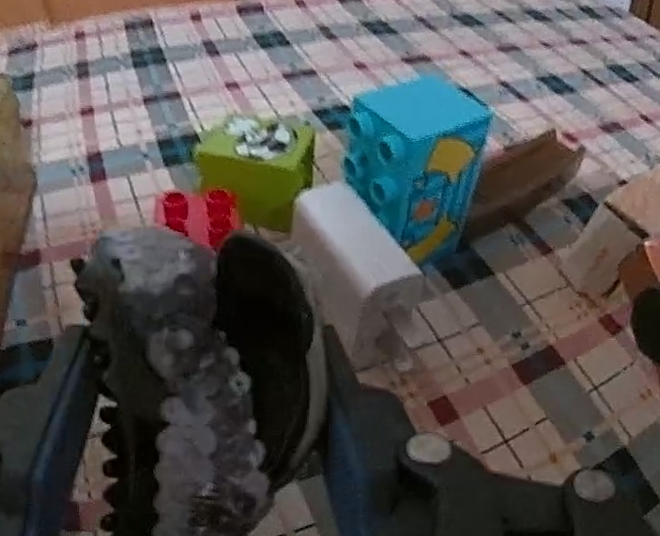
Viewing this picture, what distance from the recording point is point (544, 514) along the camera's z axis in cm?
7.7

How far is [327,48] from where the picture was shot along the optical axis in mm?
356

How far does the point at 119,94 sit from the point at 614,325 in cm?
27.4

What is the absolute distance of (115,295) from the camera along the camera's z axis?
0.102 m

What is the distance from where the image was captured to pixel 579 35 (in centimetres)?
42.7

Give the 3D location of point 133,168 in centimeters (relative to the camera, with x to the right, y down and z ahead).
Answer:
(-8.9, -4.5, 24.9)

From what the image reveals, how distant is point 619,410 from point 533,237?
88 millimetres

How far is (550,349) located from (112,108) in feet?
0.805

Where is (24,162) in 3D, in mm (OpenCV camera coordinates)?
(-127, -43, 213)

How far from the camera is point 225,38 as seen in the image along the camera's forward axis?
355mm

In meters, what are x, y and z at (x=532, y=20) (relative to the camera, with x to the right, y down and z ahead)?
(0.182, -0.200, 0.436)

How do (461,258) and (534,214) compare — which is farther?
(534,214)

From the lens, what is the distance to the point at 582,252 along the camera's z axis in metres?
0.210

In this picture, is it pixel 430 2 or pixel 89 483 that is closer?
pixel 89 483

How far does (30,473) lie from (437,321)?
0.155m

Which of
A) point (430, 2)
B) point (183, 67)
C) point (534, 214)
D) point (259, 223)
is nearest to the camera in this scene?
point (259, 223)

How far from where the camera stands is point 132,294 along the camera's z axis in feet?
0.332

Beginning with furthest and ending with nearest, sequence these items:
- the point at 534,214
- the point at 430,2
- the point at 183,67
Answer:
the point at 430,2
the point at 183,67
the point at 534,214

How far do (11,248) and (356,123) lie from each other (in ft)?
0.438

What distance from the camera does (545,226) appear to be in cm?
24.5

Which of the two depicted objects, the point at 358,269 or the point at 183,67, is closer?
the point at 358,269

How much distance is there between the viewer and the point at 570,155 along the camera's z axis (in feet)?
0.867

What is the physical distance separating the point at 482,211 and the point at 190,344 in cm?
15.4
